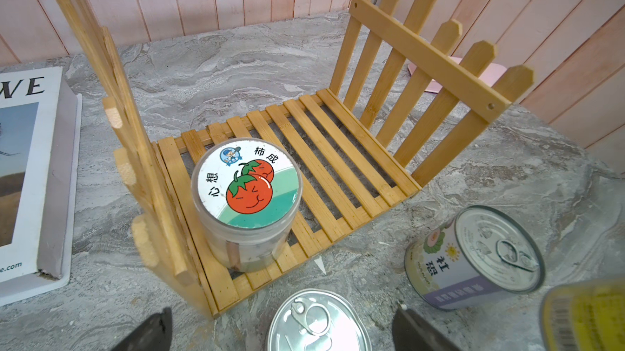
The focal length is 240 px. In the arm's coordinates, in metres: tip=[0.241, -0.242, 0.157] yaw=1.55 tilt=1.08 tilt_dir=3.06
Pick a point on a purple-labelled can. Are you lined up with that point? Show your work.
Purple-labelled can: pixel (476, 261)
Spot straight below the gripper: (269, 336)
Offset right in the picture ≈ 0.168 m
Offset up in the picture ≈ 0.050 m
Picture right, in the arm's axes = (cos(yaw), sin(yaw)) = (cos(1.55), sin(1.55)) = (0.021, 1.000)
Picture up, in the arm's axes = (-sin(yaw), cos(yaw)) = (-1.000, 0.021)
Move = offset right × picture right + offset up × picture up = 0.168 × (0.021, 1.000) + 0.050 × (-1.000, 0.021) = (-0.046, 0.169) m
Goal = tip + move = (0.241, -0.242) + (-0.046, 0.169) = (0.195, -0.073) m
Distance to move = √((-0.046)² + 0.169²) = 0.175 m
Lined up (within 0.02 m)? 0.175 ≥ 0.02, so no
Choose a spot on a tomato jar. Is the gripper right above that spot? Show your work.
Tomato jar: pixel (247, 177)
Spot straight below the gripper: (269, 336)
Offset right in the picture ≈ -0.022 m
Offset up in the picture ≈ 0.093 m
Picture right, in the arm's axes = (cos(yaw), sin(yaw)) = (cos(1.55), sin(1.55)) = (0.021, 1.000)
Picture up, in the arm's axes = (-sin(yaw), cos(yaw)) = (-1.000, 0.021)
Move = offset right × picture right + offset up × picture up = -0.022 × (0.021, 1.000) + 0.093 × (-1.000, 0.021) = (-0.093, -0.020) m
Goal = tip + move = (0.241, -0.242) + (-0.093, -0.020) = (0.148, -0.262) m
Distance to move = √((-0.093)² + (-0.020)²) = 0.095 m
Lined up (within 0.02 m)? 0.095 ≥ 0.02, so no
